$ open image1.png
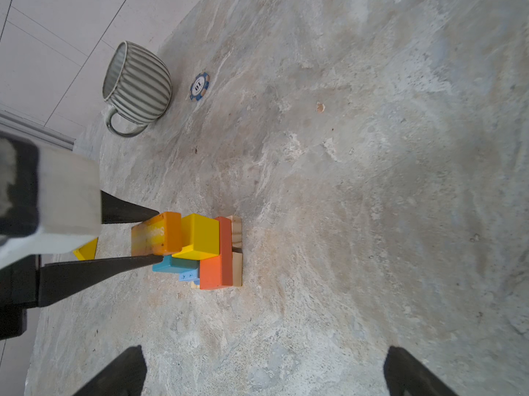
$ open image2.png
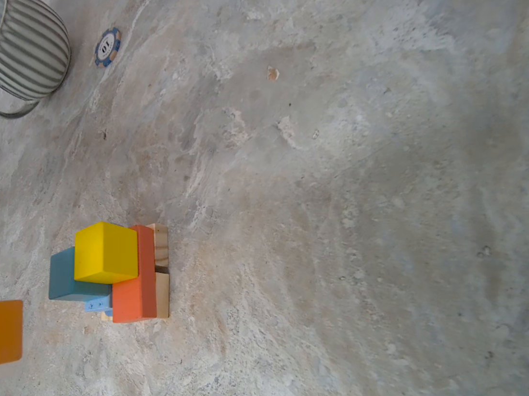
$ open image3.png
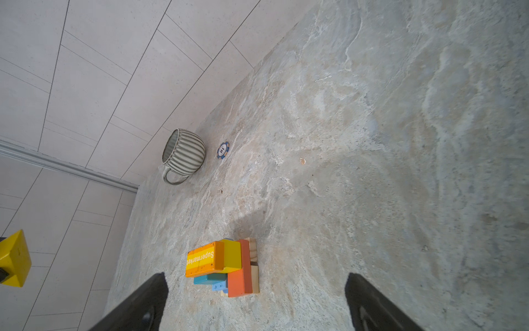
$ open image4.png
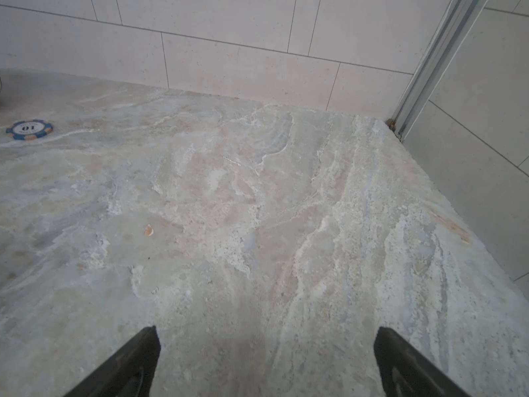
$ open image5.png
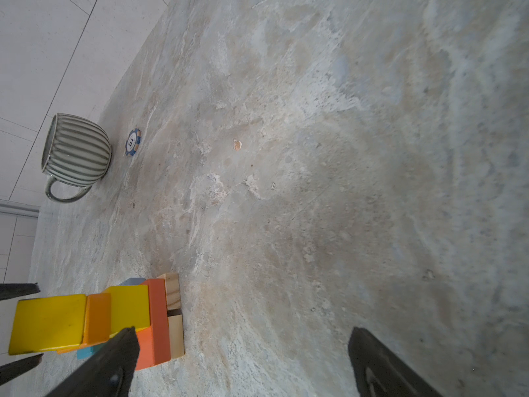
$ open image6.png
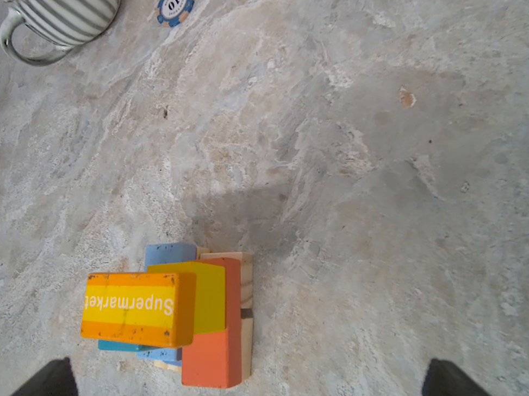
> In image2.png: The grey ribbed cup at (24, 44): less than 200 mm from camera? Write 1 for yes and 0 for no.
0
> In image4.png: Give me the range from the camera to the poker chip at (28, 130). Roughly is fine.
~266 mm
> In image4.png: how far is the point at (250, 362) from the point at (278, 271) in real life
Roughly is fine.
~65 mm
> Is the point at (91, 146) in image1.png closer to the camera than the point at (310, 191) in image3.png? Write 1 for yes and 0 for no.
0
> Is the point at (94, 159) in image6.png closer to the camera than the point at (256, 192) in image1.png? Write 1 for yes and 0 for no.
0
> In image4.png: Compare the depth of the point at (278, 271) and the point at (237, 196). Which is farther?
the point at (237, 196)
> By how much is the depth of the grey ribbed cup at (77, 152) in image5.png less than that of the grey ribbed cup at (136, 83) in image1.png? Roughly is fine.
60 mm
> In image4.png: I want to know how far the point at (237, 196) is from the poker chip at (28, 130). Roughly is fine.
~257 mm
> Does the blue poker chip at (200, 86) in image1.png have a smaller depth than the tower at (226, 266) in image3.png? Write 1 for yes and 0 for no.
0
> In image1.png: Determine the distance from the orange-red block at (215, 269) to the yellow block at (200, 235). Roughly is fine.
~33 mm
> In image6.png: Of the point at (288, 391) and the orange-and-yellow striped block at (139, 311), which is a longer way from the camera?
the point at (288, 391)
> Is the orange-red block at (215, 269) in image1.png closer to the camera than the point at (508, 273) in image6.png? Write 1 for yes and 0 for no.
0
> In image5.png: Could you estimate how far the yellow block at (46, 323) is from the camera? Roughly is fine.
~121 mm
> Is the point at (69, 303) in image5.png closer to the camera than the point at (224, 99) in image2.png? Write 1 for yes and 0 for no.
1
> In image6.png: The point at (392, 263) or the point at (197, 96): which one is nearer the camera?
the point at (392, 263)
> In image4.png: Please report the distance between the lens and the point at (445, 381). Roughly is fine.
~59 mm
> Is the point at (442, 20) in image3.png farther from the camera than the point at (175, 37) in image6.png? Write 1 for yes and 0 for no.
0
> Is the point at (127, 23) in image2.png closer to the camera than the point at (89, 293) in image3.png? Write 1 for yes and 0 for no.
1
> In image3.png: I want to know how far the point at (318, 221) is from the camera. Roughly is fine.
~212 mm
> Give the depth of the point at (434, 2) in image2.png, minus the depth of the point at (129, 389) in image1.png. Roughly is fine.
119 mm
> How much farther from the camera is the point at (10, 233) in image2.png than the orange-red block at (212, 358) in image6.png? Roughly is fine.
162 mm
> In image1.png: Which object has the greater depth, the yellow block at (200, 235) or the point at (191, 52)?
the point at (191, 52)
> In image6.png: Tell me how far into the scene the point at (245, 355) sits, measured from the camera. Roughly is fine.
~209 mm
